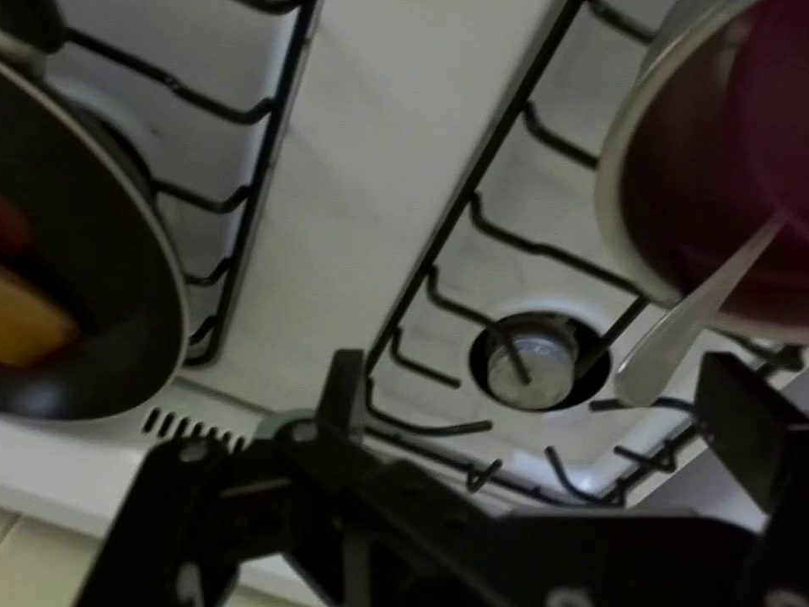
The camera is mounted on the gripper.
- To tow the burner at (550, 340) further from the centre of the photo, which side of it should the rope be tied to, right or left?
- right
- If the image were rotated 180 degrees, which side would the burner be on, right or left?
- left
